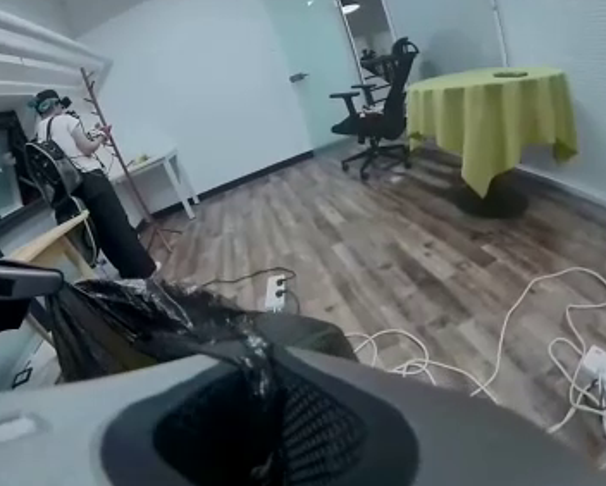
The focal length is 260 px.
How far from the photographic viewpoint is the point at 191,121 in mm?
2716

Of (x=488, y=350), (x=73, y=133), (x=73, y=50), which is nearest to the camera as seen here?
(x=488, y=350)

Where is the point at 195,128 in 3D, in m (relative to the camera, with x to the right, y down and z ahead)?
(-1.281, -1.379, 2.765)

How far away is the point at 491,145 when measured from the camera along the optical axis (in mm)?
955

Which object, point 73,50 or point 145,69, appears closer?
point 73,50

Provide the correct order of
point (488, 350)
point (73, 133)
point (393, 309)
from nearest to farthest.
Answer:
point (488, 350)
point (393, 309)
point (73, 133)

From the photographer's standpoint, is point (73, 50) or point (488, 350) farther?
point (73, 50)

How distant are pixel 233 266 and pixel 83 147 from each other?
132.0 centimetres

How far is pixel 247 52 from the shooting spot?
2.51m

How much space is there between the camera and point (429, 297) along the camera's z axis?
1053mm

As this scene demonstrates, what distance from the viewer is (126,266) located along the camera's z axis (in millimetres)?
1667

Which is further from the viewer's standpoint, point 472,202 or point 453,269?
point 472,202

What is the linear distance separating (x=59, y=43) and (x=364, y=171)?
9.461 ft

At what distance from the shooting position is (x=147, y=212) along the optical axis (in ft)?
7.09

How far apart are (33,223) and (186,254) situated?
1415 millimetres

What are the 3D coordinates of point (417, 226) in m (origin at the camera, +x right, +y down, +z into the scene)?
(0.666, -0.087, 1.471)

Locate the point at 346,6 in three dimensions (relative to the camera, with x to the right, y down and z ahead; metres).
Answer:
(0.629, -2.841, 2.439)

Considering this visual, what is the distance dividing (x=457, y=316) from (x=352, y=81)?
3.06 m

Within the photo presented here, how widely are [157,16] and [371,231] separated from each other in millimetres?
3263

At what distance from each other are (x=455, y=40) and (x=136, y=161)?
3383mm

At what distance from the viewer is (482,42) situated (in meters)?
1.31

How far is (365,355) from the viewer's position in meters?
0.92

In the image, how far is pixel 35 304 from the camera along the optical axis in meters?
1.25
